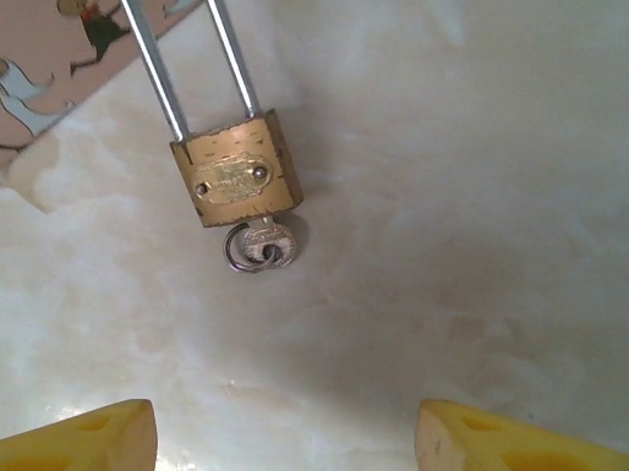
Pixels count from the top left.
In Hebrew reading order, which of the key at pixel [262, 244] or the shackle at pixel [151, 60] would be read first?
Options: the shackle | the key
the key
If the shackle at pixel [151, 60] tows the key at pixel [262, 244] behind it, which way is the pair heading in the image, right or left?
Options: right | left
left
